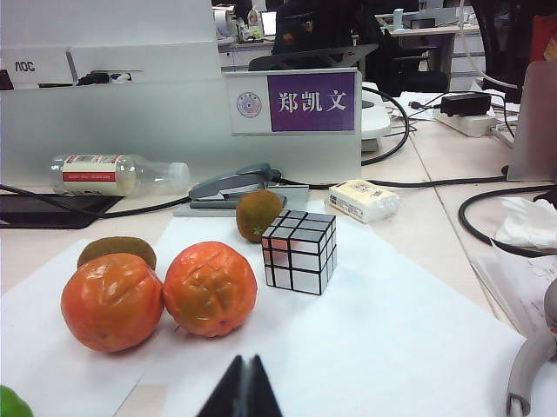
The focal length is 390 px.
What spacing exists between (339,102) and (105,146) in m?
0.380

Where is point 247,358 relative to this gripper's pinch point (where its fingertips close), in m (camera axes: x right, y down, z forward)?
(-0.019, 0.081, 0.213)

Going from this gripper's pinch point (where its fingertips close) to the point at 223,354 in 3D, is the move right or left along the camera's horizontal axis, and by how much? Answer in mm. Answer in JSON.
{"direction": "left", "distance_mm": 39}

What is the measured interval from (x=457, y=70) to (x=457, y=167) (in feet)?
11.069

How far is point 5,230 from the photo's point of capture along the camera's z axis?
54.6 centimetres

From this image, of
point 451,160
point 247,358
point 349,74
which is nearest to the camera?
point 247,358

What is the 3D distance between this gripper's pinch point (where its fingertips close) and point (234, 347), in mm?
239

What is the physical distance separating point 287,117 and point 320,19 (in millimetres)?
960

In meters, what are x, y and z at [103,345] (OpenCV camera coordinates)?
(-0.137, 0.105, 0.302)

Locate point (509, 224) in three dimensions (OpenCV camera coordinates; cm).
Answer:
(25.1, 1.9, 44.2)

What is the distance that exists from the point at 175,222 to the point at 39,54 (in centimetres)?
55.6

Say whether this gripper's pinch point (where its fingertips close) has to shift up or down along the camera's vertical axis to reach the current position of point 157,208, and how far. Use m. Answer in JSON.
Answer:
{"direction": "up", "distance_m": 0.035}

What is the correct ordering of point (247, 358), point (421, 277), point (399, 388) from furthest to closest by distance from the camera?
point (421, 277) → point (247, 358) → point (399, 388)

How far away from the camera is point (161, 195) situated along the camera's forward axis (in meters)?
0.619

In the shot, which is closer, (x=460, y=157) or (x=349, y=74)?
(x=349, y=74)

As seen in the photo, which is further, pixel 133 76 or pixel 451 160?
pixel 133 76

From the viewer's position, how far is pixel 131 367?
0.310 metres

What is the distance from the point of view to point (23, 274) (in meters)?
0.443

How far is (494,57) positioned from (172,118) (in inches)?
61.58

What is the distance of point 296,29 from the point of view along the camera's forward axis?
9.522ft

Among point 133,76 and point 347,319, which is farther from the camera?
point 133,76

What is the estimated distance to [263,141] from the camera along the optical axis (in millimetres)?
593

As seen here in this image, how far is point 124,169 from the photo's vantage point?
1.944 ft

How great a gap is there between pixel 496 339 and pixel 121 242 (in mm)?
334

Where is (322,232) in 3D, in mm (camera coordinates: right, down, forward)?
(36, 23, 361)

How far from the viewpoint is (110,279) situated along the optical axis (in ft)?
0.992

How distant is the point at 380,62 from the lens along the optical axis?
3288 mm
